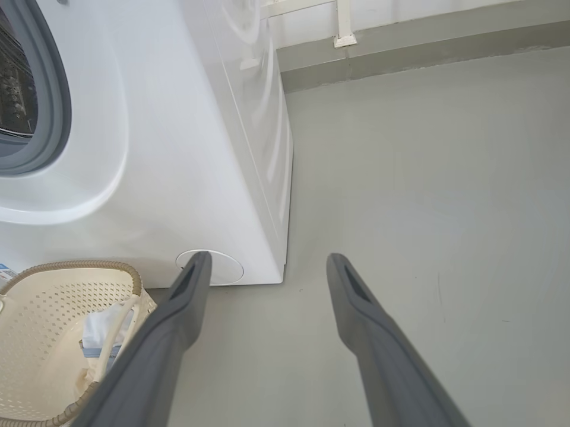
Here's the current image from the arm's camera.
Need the closer of the surface at (445,228) and the surface at (266,375) to the camera. -> surface at (266,375)
Which has the lower depth value, the surface at (550,298) or the surface at (116,113)? -> surface at (116,113)
Length of the straight line joining the surface at (401,193) and the surface at (266,375) in m? Round it. -> 0.41
I want to know how far the surface at (17,323) is from the camera. I need it in m. Round it. -> 0.45
So how far away from us is the surface at (423,44) in this picture in m? Round it. -> 0.85
Tell me the distance from the viewpoint to the surface at (401,193). I need it in m. Round it. -> 0.59
If you measured straight from the surface at (423,44) to the surface at (17,323) with a ruler, what would you get in m? Round it. -> 1.17
Next, the distance between the surface at (116,113) and the surface at (445,228). I need it in m. Round it. -> 0.51
